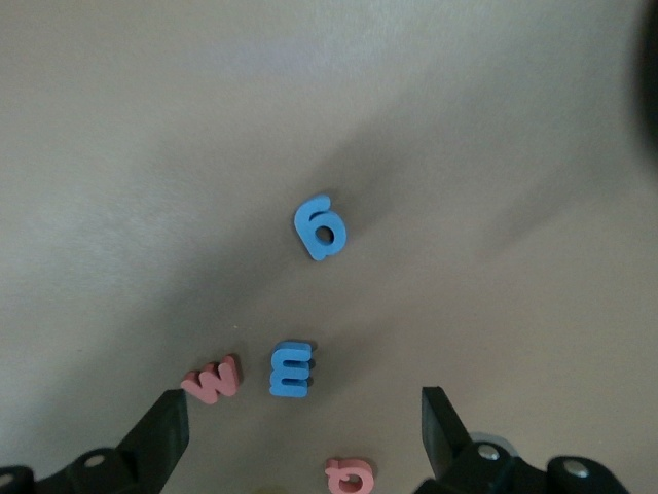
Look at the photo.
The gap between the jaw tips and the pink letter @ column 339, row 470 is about 15 cm.
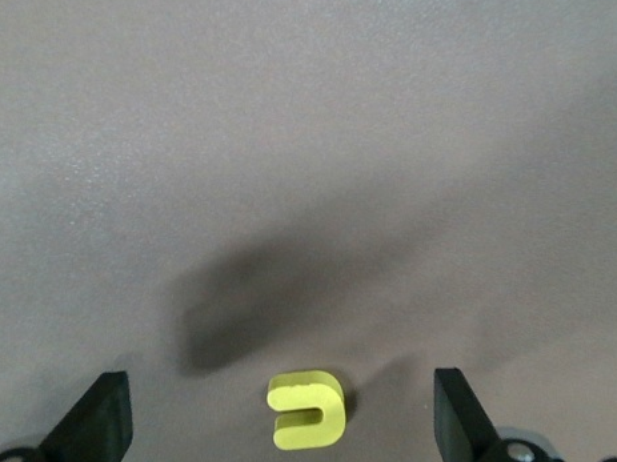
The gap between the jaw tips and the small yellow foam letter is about 1 cm.
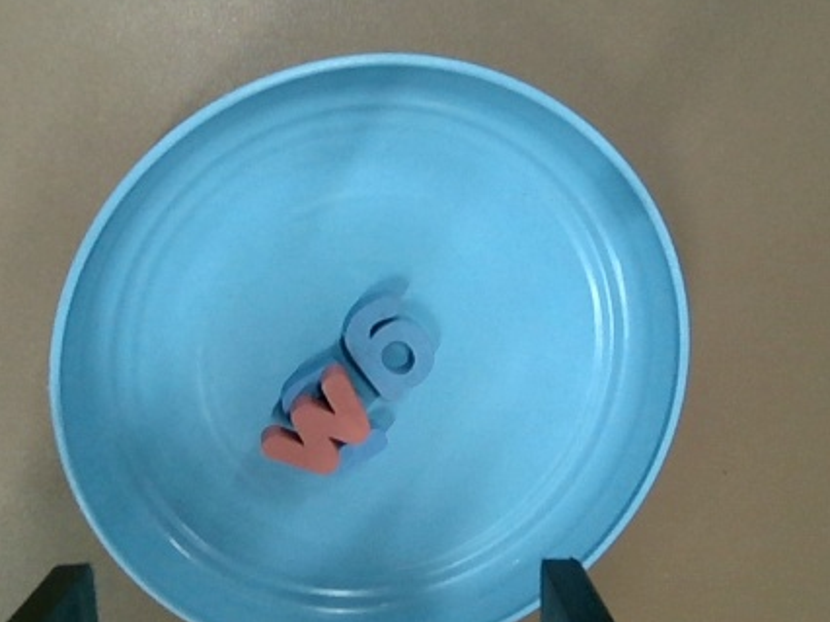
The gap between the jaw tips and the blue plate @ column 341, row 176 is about 12 cm.
